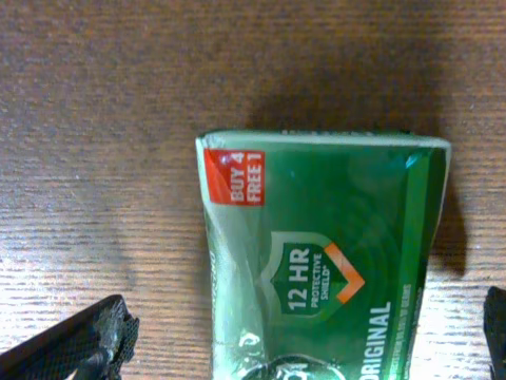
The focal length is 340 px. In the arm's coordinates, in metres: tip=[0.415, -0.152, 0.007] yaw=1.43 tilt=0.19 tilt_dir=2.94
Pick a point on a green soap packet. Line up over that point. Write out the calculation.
Green soap packet: at (324, 200)
Spot straight below the gripper: (291, 314)
Offset right in the image ~ 0.006 m
Offset up in the image ~ 0.037 m
Image right, in the arm's axes = (cos(yaw), sin(yaw)) = (cos(1.43), sin(1.43)) = (0.140, 0.990)
Image up, in the arm's axes = (-sin(yaw), cos(yaw)) = (-0.990, 0.140)
Move = offset right * image right + offset up * image up = 0.006 * (0.140, 0.990) + 0.037 * (-0.990, 0.140) = (-0.036, 0.011) m
Target = tip + move = (0.415, -0.152) + (-0.036, 0.011) = (0.379, -0.141) m
Distance to move = sqrt((-0.036)**2 + 0.011**2) = 0.038 m
Lined up before moving (within 0.02 m)? 0.038 >= 0.02, so no
